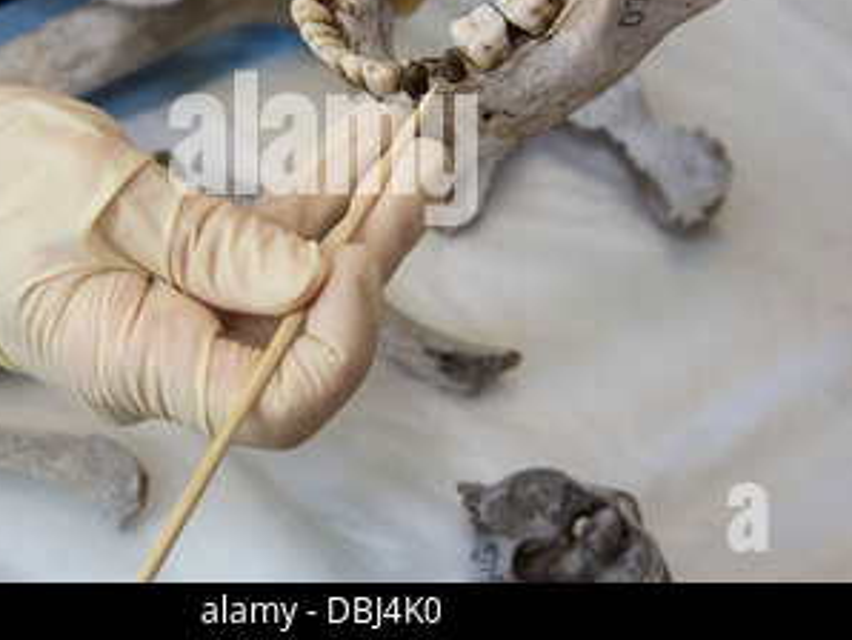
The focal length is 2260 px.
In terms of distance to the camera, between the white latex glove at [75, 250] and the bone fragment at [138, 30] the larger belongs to the bone fragment.
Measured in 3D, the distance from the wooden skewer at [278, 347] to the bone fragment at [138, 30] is 25.5 cm.
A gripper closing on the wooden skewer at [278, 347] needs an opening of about 0.4 cm.
